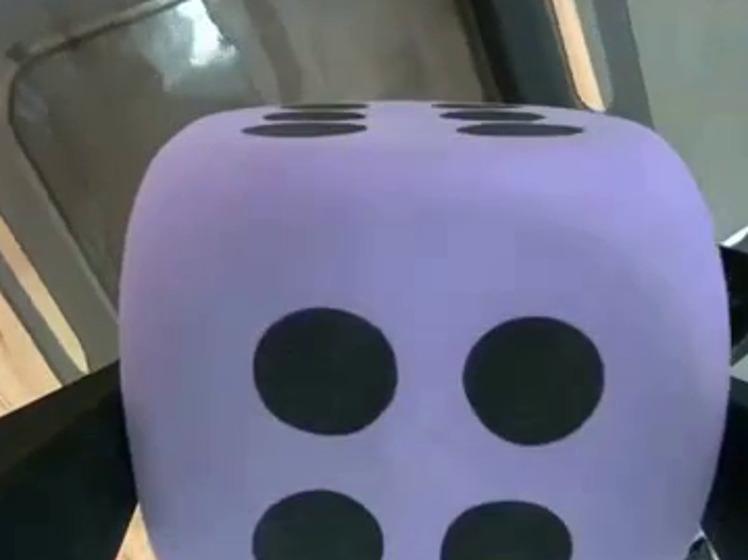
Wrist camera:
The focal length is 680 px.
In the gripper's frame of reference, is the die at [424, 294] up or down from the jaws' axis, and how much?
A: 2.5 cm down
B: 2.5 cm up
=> B
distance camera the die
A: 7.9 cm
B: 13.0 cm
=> A
